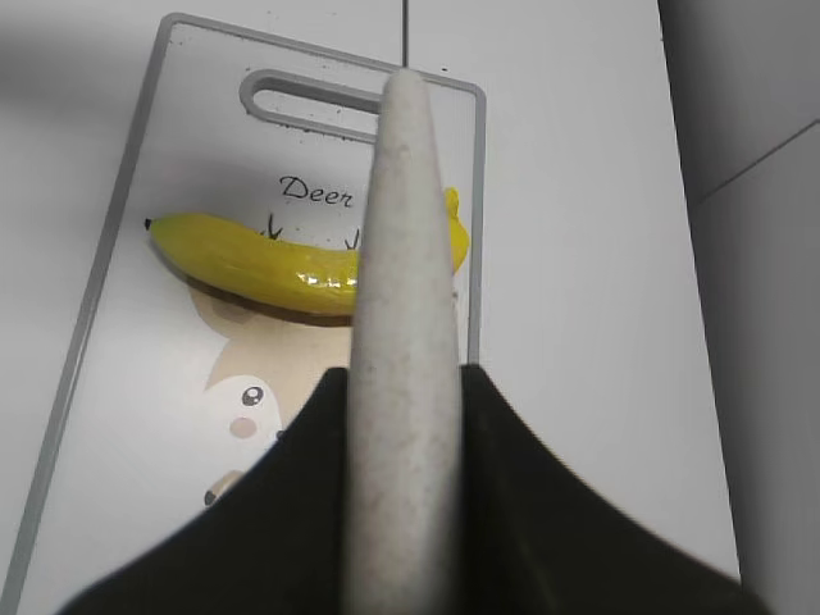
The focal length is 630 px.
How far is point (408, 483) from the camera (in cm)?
8.9
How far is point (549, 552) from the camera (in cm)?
6.4
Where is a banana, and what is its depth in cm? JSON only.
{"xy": [256, 263], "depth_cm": 33.9}
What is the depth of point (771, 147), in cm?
45.1
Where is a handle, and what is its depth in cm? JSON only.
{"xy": [311, 103], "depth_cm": 42.6}
